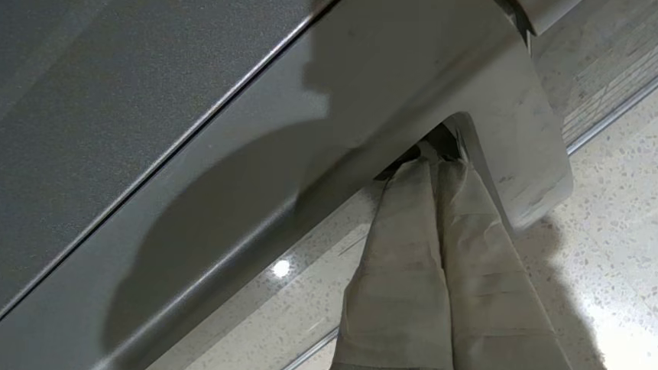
### How far away from the viewer does the spot at pixel column 648, row 314 sit?
About 0.290 metres.

### What's the depth to the spot at pixel column 546, row 264?
Approximately 0.319 metres.

### Has the spot at pixel column 622, row 146 got more than 0.5 metres of space between it and the camera?
no

### How far is the spot at pixel column 622, row 146 located from the spot at pixel column 552, row 266?
0.092 metres or so.

